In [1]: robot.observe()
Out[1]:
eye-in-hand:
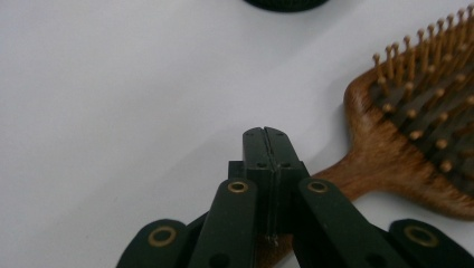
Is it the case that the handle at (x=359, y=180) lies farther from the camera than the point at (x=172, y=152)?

no

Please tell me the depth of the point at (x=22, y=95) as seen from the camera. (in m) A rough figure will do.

0.15 meters

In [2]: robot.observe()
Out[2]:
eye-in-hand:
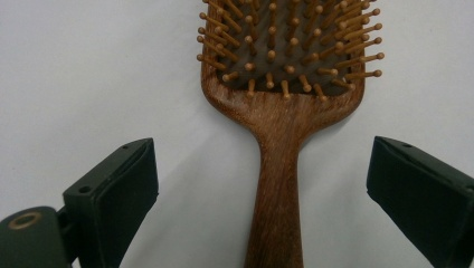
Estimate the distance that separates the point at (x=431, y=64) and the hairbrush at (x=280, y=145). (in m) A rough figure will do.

0.10 meters

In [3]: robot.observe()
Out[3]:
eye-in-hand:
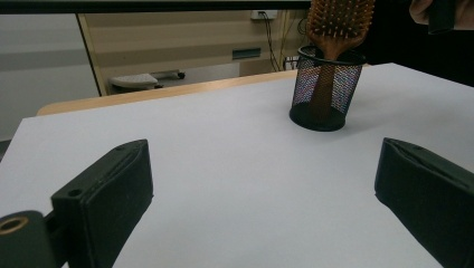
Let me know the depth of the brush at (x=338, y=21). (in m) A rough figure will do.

0.32 meters

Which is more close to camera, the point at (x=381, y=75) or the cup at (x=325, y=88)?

the cup at (x=325, y=88)

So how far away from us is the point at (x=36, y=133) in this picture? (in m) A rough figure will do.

0.31 meters

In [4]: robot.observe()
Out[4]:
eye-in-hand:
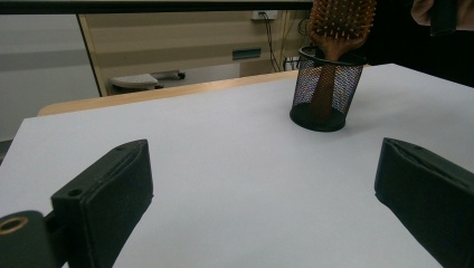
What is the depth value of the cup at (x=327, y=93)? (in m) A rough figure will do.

0.31 meters

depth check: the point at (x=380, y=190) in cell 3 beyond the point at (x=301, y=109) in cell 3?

no

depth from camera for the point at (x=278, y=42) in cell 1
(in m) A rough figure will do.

0.16 meters

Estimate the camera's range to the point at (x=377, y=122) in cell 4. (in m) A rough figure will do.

0.37 meters

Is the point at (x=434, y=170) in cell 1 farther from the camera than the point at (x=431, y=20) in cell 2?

no

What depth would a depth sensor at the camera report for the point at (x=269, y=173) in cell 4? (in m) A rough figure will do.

0.26 meters

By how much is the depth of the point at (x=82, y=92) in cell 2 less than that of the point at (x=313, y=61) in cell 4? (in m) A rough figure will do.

0.16 meters

